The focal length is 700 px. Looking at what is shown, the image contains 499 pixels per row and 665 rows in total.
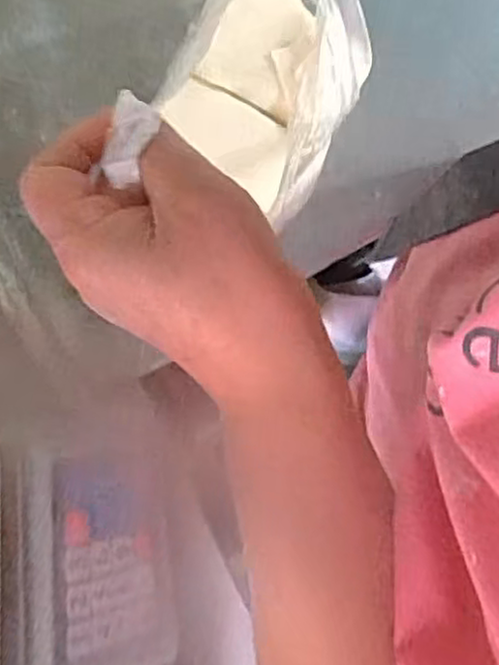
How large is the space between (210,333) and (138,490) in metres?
0.273

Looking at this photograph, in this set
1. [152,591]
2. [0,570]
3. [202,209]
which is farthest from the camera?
[152,591]

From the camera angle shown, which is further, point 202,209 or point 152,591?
point 152,591

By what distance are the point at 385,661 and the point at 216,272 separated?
12.6cm

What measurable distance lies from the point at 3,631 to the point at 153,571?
103 millimetres

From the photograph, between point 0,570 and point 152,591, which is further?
point 152,591

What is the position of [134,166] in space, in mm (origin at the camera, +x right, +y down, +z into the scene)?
(-40, -58, 230)

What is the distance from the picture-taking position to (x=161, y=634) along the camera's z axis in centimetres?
48.8

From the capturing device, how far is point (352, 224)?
50.1 centimetres

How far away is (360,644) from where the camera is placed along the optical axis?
24.1cm

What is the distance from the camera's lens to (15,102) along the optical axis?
0.497m

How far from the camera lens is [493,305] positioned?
191 millimetres

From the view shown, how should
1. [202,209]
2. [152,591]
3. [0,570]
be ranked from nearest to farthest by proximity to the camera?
[202,209], [0,570], [152,591]

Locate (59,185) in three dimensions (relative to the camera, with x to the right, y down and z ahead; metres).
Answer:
(-0.067, -0.052, 0.236)

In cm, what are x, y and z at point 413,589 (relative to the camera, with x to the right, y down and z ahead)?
(4.8, 7.4, 23.9)

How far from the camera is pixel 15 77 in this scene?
497 millimetres

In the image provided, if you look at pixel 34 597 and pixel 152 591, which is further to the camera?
pixel 152 591

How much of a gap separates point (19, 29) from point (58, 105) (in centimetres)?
7.2

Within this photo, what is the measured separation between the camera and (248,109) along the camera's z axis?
17.54 inches

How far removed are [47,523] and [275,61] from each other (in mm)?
319

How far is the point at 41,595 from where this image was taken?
431mm

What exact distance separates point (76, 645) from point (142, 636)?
5.2cm

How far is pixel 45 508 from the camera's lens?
42.9 cm
